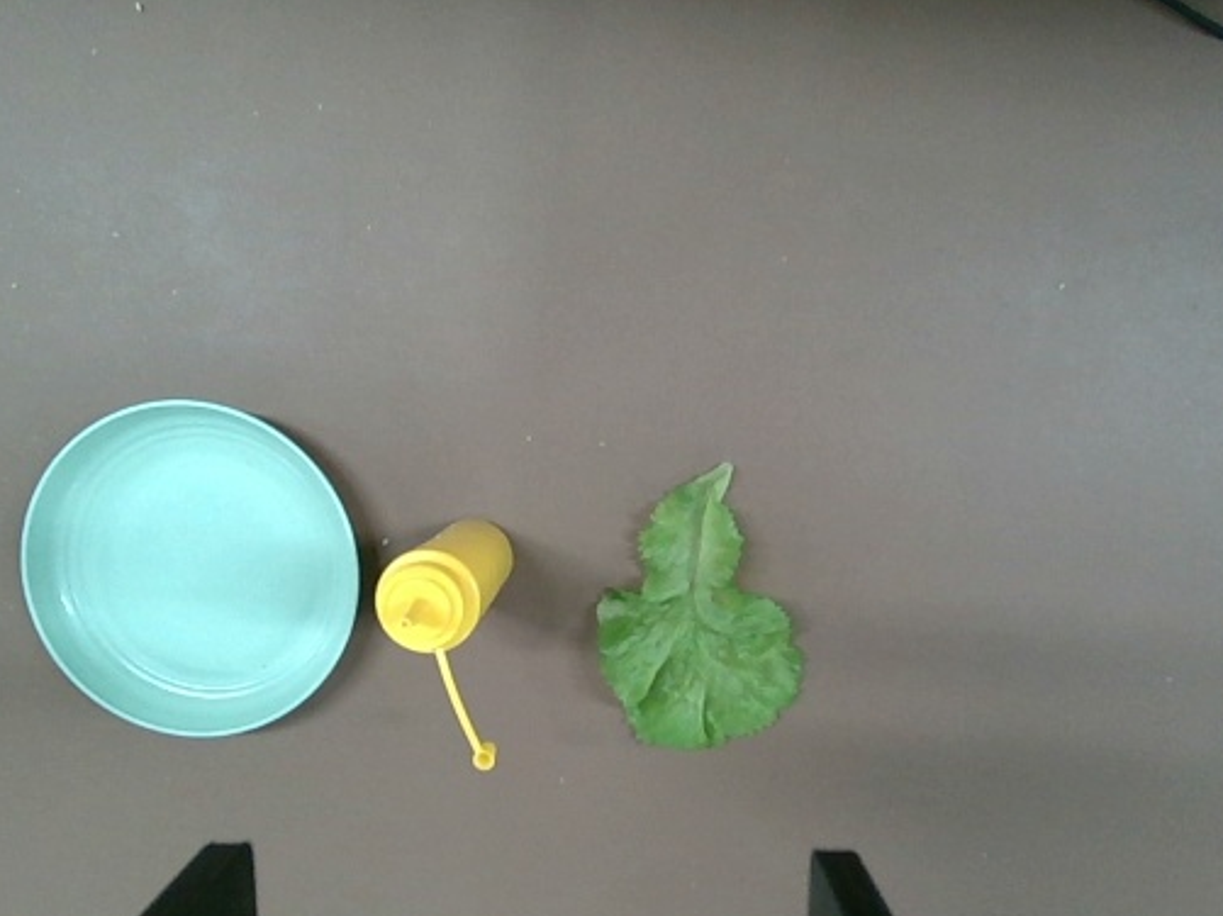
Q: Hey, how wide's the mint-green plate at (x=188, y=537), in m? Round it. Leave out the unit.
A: 0.20
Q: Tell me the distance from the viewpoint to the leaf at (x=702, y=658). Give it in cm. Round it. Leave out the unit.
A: 56
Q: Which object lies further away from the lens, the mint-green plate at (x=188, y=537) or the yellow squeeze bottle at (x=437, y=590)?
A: mint-green plate
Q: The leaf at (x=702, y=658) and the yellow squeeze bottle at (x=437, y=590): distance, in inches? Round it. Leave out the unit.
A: 8
